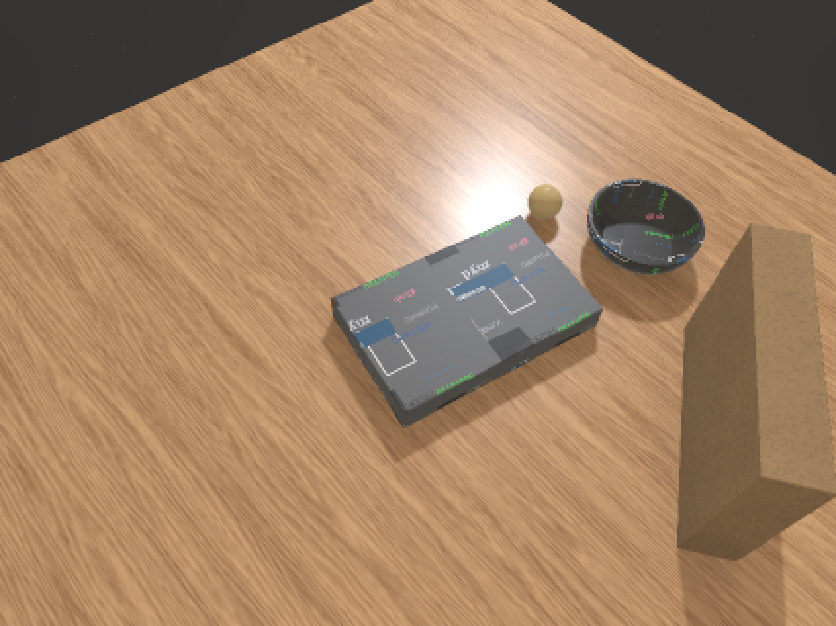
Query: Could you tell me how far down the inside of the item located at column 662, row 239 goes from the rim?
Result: Approximately 1.4 inches
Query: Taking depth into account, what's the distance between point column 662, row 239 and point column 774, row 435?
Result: Approximately 13.8 inches
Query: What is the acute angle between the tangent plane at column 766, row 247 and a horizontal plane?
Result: Approximately 0 deg
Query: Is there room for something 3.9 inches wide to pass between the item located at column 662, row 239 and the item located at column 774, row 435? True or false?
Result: False
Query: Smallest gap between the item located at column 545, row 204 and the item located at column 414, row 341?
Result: Approximately 1.0 inches
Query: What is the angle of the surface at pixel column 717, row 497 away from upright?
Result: Approximately 0 deg
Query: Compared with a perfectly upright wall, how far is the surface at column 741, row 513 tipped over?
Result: Approximately 0 deg
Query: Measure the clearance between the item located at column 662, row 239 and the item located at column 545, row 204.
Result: Approximately 1.2 inches
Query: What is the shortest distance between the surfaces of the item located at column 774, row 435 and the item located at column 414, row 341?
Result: Approximately 3.6 inches
